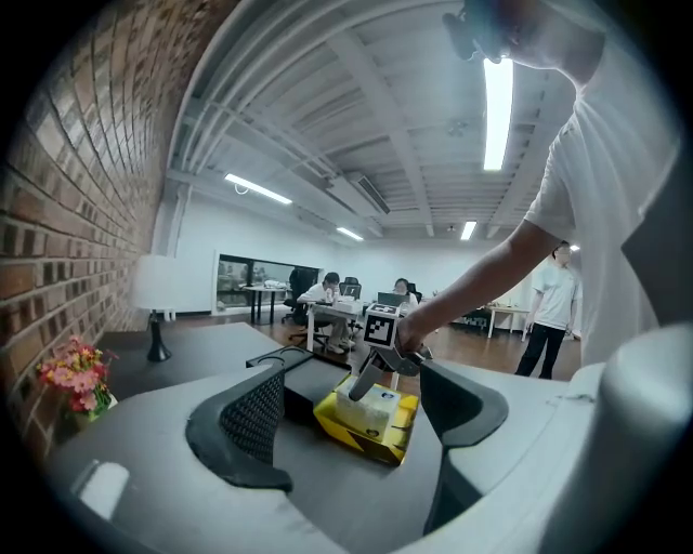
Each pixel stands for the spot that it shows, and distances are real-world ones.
direct distance the spot at (236, 234)–the spot at (332, 136): 2.76 m
estimated depth of the box near (375, 429): 0.27 m
